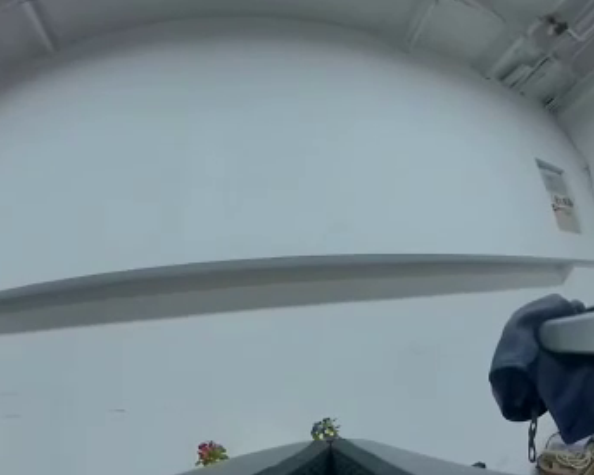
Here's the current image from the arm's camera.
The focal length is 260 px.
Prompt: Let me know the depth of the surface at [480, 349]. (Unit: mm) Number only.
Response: 1051

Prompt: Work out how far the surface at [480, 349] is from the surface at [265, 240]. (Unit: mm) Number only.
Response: 1188

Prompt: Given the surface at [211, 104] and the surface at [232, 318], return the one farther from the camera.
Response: surface at [211, 104]

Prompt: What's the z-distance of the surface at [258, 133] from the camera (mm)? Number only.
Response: 1133

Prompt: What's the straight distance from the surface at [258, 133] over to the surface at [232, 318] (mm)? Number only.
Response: 770

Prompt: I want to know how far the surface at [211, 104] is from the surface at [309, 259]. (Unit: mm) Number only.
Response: 833

